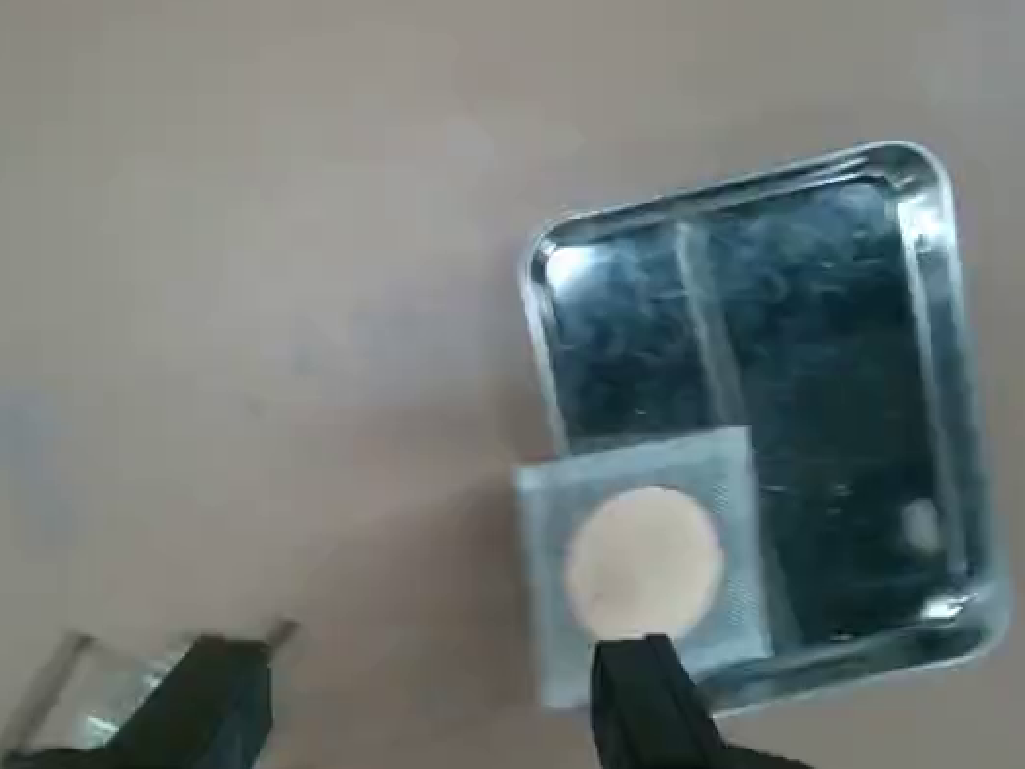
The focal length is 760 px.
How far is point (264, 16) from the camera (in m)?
0.360
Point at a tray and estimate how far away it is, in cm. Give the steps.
Position in the image: (737, 190)
Edges: (722, 181), (831, 683)
Size in pixels = sqrt((831 - 722)^2 + (683 - 181)^2) = 514 px
Physical size ≈ 26.1 cm
Depth = focal length * physical size / size in pixels = 760 * 26.1 / 514 = 38.6 cm
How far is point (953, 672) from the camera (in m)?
0.406
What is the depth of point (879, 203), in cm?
36.9
